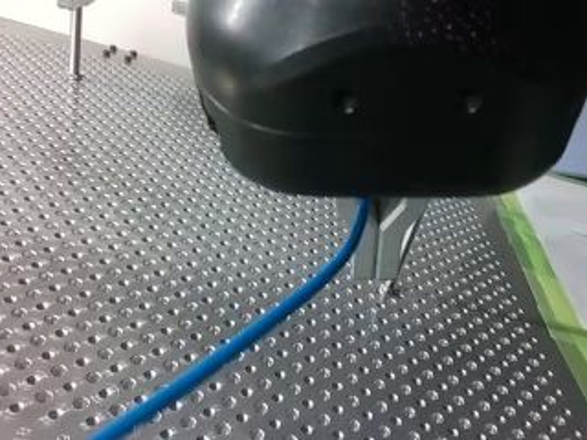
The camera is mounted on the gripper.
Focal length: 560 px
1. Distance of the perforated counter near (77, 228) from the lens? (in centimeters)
I'd say 45.9 cm.
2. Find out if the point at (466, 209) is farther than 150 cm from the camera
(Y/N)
N
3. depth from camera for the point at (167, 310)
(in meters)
Maybe 0.400 m.
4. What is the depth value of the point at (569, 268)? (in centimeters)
Looks like 61.6 cm.
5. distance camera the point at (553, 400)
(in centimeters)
41.3 cm from the camera.
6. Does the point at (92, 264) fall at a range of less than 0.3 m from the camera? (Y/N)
N
